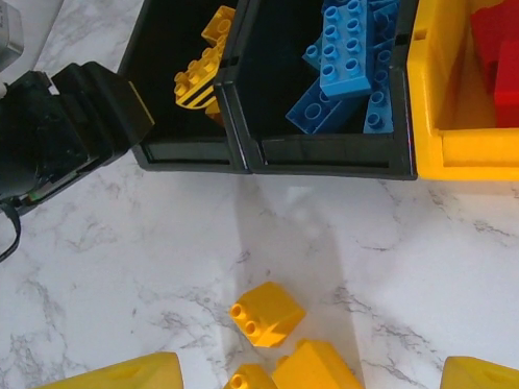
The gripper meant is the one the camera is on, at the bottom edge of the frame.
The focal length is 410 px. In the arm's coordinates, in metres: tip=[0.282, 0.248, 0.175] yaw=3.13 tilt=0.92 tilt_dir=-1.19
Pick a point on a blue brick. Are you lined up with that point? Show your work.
Blue brick: pixel (347, 58)
Spot straight below the gripper: (444, 384)
Error right in the image ≈ -0.028 m
Error up in the image ≈ 0.196 m
Image right, in the arm's axes = (cos(yaw), sin(yaw)) = (cos(3.13), sin(3.13)) = (-1.000, 0.012)
Image up, in the arm's axes = (-sin(yaw), cos(yaw)) = (-0.012, -1.000)
Move = error right · image right + error up · image up = -0.028 · (-1.000, 0.012) + 0.196 · (-0.012, -1.000) = (0.026, -0.196) m
Target = tip + move = (0.282, 0.248) + (0.026, -0.196) = (0.308, 0.052) m
Distance to move = √(0.026² + (-0.196)²) = 0.198 m
Lined up (within 0.02 m)? 0.198 ≥ 0.02, so no
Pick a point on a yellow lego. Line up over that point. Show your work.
Yellow lego: pixel (315, 381)
Spot straight below the gripper: (444, 384)
Error right in the image ≈ -0.063 m
Error up in the image ≈ 0.001 m
Image right, in the arm's axes = (cos(yaw), sin(yaw)) = (cos(3.13), sin(3.13)) = (-1.000, 0.012)
Image up, in the arm's axes = (-sin(yaw), cos(yaw)) = (-0.012, -1.000)
Move = error right · image right + error up · image up = -0.063 · (-1.000, 0.012) + 0.001 · (-0.012, -1.000) = (0.063, -0.002) m
Target = tip + move = (0.282, 0.248) + (0.063, -0.002) = (0.345, 0.246) m
Distance to move = √(0.063² + (-0.002)²) = 0.063 m
Lined up before moving (within 0.02 m)? 0.063 ≥ 0.02, so no
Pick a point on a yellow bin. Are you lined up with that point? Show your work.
Yellow bin: pixel (459, 144)
Spot straight below the gripper: (444, 384)
Error right in the image ≈ 0.030 m
Error up in the image ≈ 0.119 m
Image right, in the arm's axes = (cos(yaw), sin(yaw)) = (cos(3.13), sin(3.13)) = (-1.000, 0.012)
Image up, in the arm's axes = (-sin(yaw), cos(yaw)) = (-0.012, -1.000)
Move = error right · image right + error up · image up = 0.030 · (-1.000, 0.012) + 0.119 · (-0.012, -1.000) = (-0.031, -0.119) m
Target = tip + move = (0.282, 0.248) + (-0.031, -0.119) = (0.251, 0.129) m
Distance to move = √((-0.031)² + (-0.119)²) = 0.123 m
Lined up (within 0.02 m)? 0.123 ≥ 0.02, so no
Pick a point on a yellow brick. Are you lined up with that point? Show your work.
Yellow brick: pixel (266, 314)
Spot straight below the gripper: (444, 384)
Error right in the image ≈ -0.100 m
Error up in the image ≈ 0.041 m
Image right, in the arm's axes = (cos(yaw), sin(yaw)) = (cos(3.13), sin(3.13)) = (-1.000, 0.012)
Image up, in the arm's axes = (-sin(yaw), cos(yaw)) = (-0.012, -1.000)
Move = error right · image right + error up · image up = -0.100 · (-1.000, 0.012) + 0.041 · (-0.012, -1.000) = (0.100, -0.042) m
Target = tip + move = (0.282, 0.248) + (0.100, -0.042) = (0.382, 0.206) m
Distance to move = √(0.100² + (-0.042)²) = 0.108 m
Lined up (within 0.02 m)? 0.108 ≥ 0.02, so no
